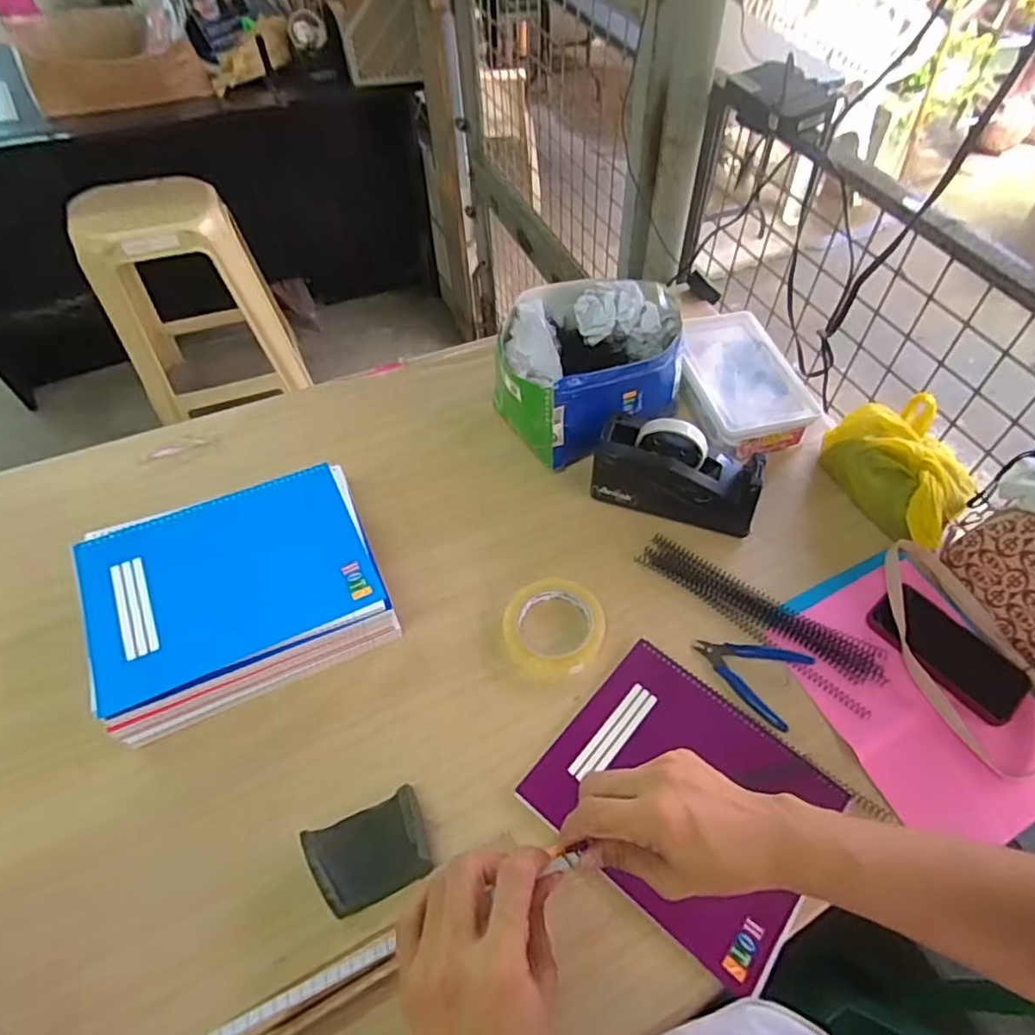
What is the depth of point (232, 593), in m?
0.614
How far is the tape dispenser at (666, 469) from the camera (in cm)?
72.4
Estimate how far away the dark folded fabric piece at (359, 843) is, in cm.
50.0
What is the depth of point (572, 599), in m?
0.634
